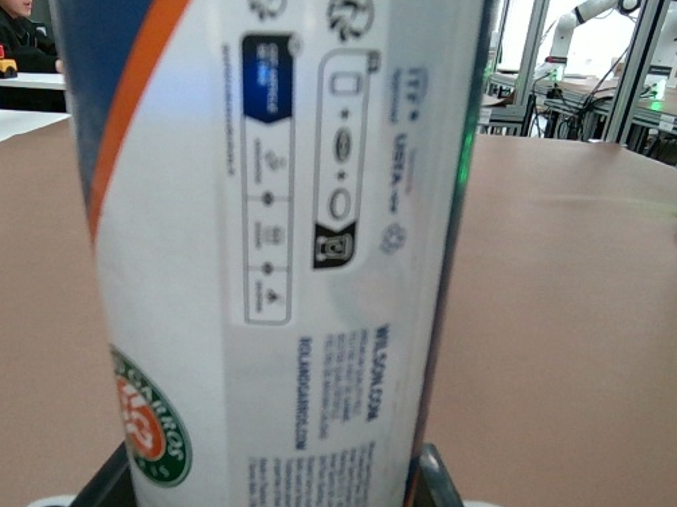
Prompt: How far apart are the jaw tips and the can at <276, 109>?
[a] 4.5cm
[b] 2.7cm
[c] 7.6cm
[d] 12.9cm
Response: d

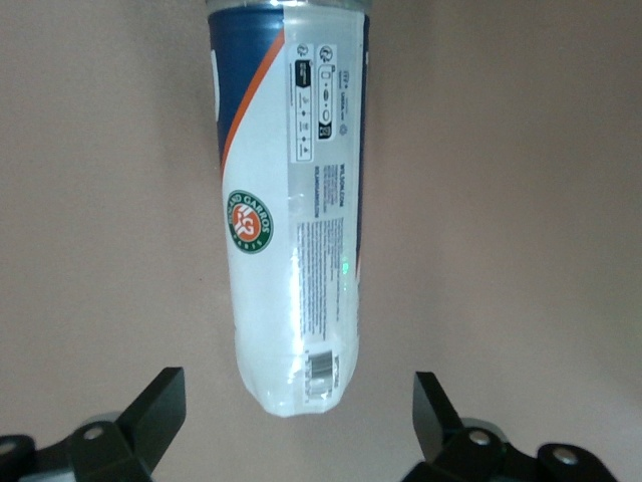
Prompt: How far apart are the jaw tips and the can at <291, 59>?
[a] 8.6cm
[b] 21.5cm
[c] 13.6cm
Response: c

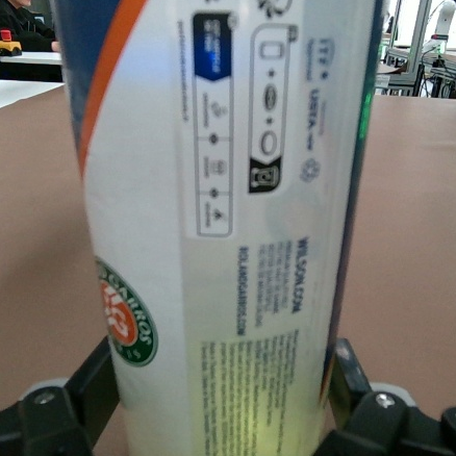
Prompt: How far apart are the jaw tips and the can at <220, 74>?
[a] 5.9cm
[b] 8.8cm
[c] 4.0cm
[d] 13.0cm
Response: d

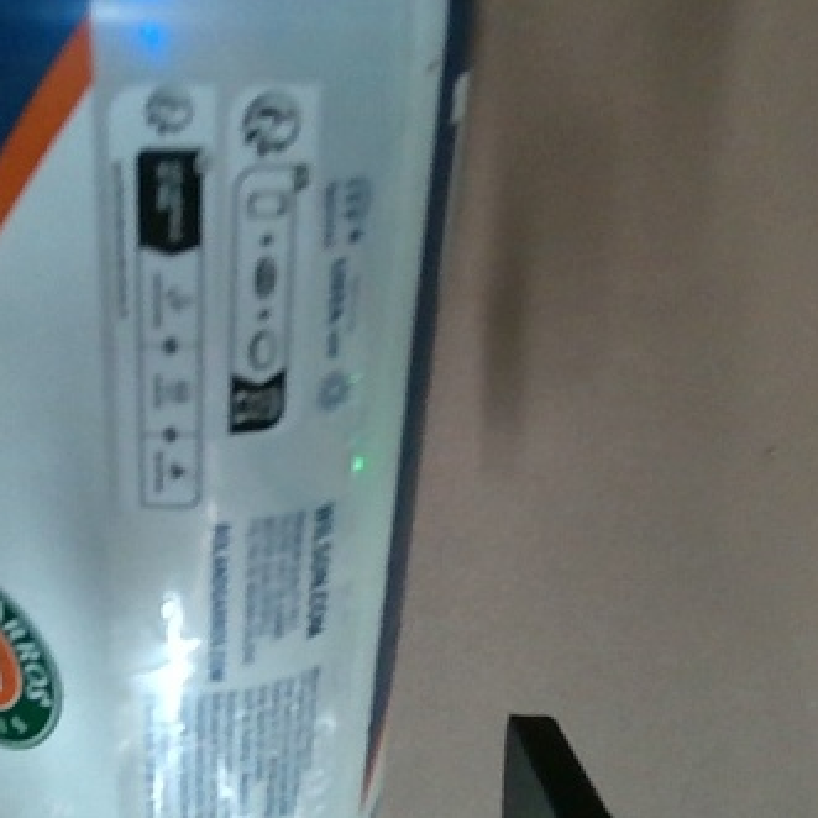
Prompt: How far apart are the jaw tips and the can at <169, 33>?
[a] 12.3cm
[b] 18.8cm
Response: a

